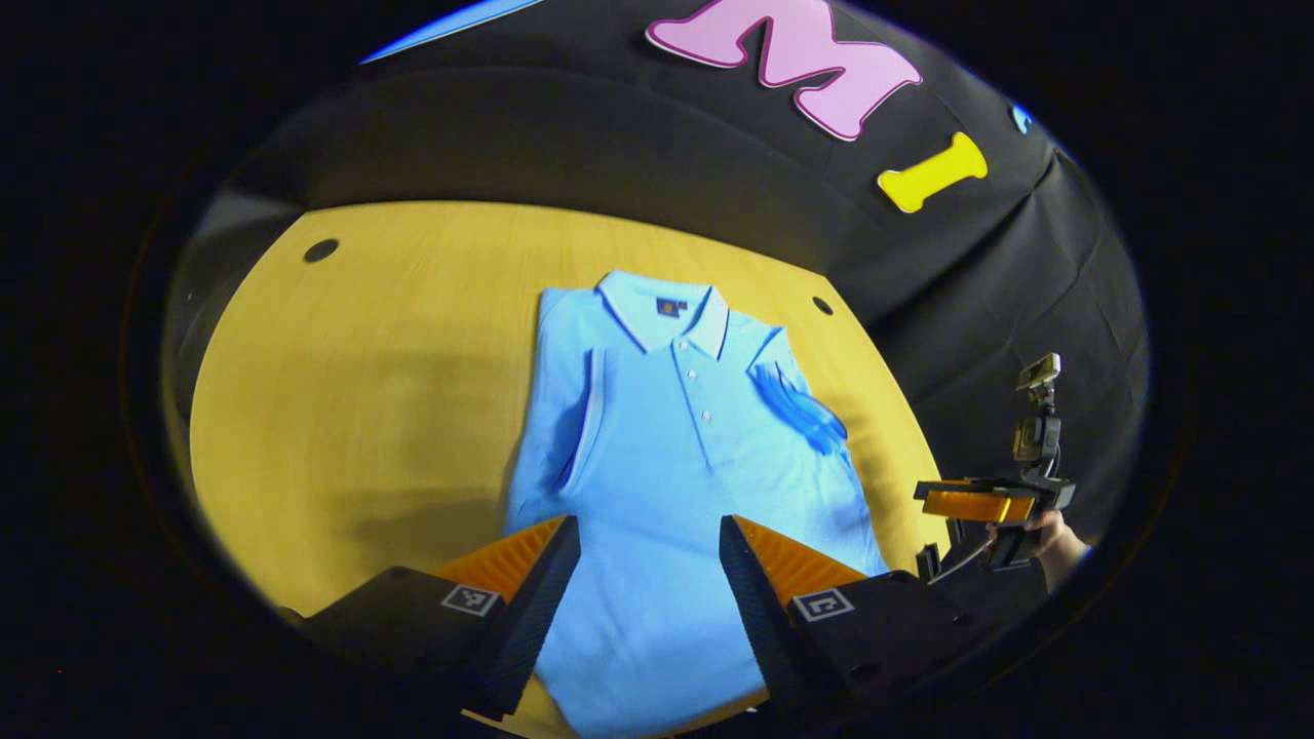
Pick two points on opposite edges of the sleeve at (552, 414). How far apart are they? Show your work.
True size ~ 4.5 cm
Edge pixels: (528, 411), (583, 420)
Apparent size = sqrt((583 - 528)**2 + (420 - 411)**2) = 56 px
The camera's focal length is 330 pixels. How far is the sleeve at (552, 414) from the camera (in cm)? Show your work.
Distance = focal length * true size / apparent size = 330 * 4.5 / 56 = 26.5 cm
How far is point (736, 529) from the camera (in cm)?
12.7
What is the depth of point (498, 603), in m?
0.060
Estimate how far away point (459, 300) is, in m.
0.286
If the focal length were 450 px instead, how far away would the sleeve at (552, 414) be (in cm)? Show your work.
Distance = focal length * true size / apparent size = 450 * 4.5 / 56 = 36.2 cm
